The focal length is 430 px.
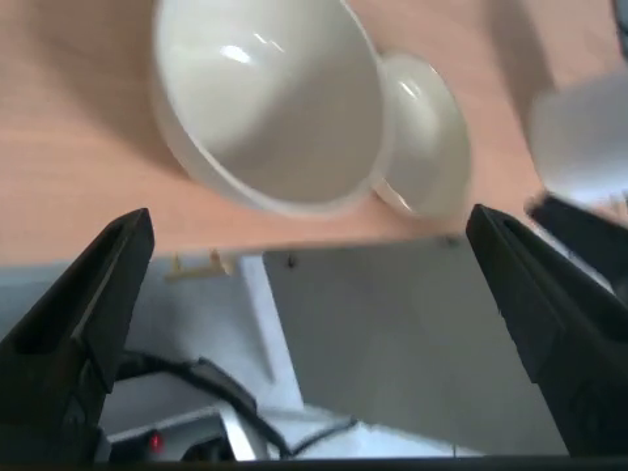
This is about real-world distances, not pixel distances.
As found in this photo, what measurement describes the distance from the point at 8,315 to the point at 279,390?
672 mm

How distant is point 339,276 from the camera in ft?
2.69

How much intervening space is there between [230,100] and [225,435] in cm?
71.6

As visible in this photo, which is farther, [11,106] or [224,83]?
[224,83]

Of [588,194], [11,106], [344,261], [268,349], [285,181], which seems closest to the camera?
[11,106]

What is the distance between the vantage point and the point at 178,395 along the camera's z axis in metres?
0.80

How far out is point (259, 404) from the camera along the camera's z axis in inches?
42.90

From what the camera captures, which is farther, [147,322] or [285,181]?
[147,322]

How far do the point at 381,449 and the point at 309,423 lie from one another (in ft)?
0.99

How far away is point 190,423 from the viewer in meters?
0.78

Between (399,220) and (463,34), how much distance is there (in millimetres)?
280

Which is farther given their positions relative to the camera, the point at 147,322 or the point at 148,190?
the point at 147,322

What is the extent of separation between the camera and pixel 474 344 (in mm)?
631

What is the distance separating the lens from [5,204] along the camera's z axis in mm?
173

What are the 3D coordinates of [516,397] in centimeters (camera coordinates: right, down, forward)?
(27.8, 22.3, 59.8)

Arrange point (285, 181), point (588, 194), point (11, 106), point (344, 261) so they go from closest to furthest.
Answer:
point (11, 106)
point (285, 181)
point (588, 194)
point (344, 261)

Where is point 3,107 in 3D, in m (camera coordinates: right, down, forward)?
(-0.139, -0.057, 0.178)

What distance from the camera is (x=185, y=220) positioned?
0.750 ft

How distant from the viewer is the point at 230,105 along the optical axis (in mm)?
264

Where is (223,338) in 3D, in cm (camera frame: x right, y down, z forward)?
(-22.4, 25.2, 102.0)

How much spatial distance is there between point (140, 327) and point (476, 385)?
67.0 centimetres

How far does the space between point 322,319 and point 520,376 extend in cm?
38.8

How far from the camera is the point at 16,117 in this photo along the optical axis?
181 mm
